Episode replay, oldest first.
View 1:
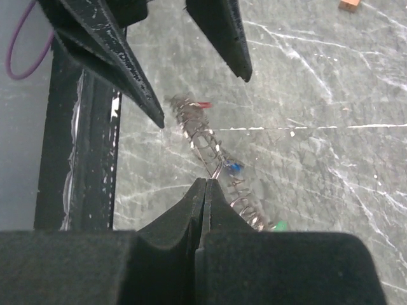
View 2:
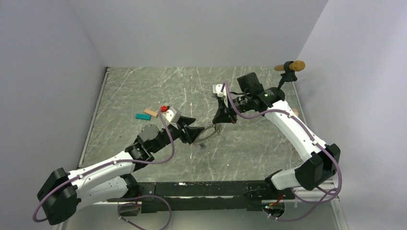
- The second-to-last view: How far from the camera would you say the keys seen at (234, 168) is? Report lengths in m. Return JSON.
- {"answer_m": 0.385}
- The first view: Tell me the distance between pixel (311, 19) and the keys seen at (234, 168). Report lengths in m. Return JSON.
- {"answer_m": 0.254}
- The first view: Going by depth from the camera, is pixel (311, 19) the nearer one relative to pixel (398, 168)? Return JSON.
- {"answer": false}
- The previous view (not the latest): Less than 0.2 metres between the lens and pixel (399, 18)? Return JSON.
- {"answer": false}
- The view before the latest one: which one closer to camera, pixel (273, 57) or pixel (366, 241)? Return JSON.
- {"answer": "pixel (366, 241)"}
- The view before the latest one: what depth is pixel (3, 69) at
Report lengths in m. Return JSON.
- {"answer_m": 0.471}
